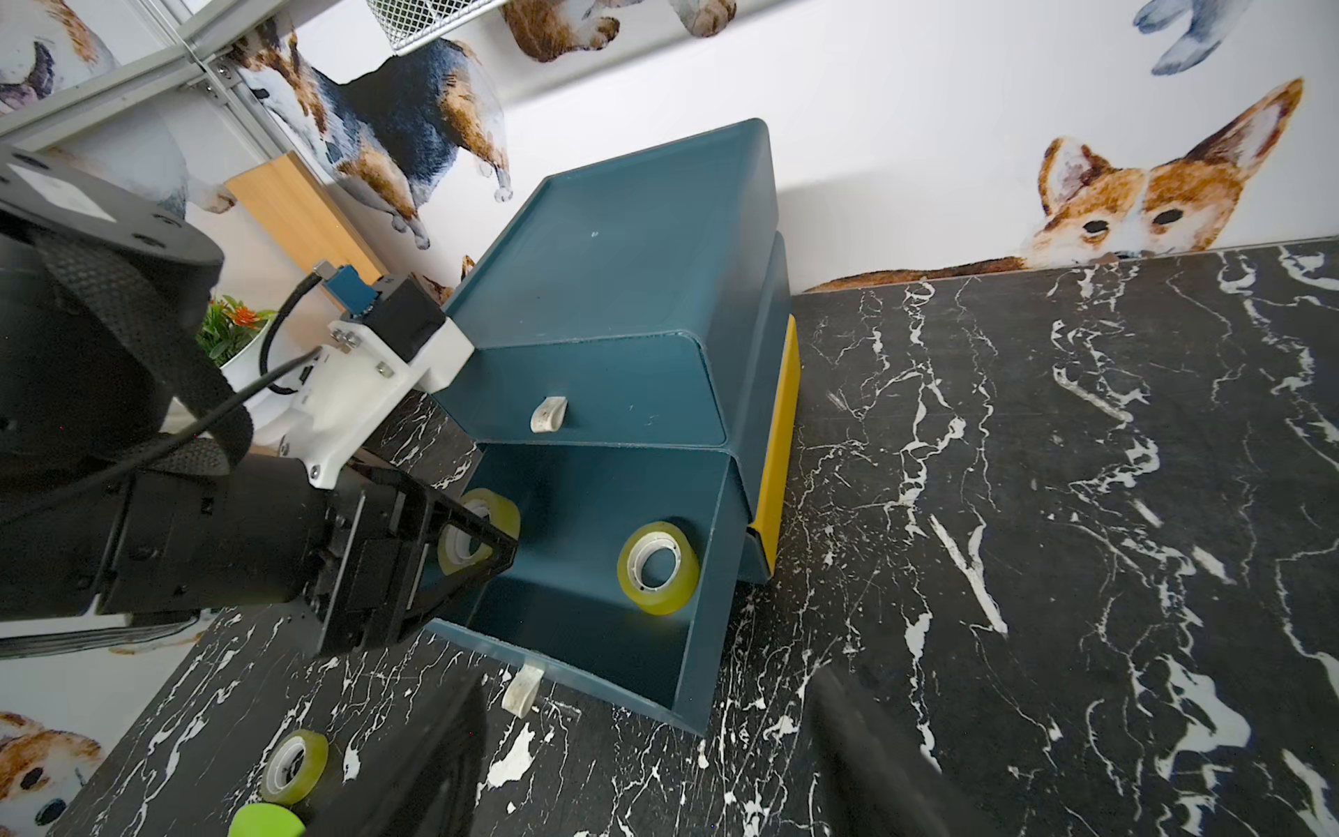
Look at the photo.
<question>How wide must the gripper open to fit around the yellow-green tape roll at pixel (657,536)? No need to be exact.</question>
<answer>approx. 5 centimeters</answer>
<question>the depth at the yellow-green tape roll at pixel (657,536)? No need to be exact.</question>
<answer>approx. 29 centimeters</answer>
